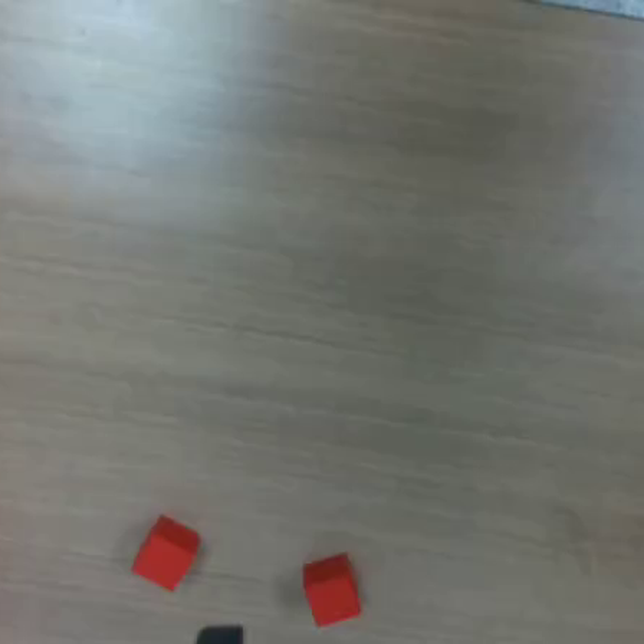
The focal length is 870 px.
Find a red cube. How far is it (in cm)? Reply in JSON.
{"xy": [170, 549], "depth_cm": 46.8}
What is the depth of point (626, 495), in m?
0.49
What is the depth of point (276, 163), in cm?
44.9
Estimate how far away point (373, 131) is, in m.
0.45
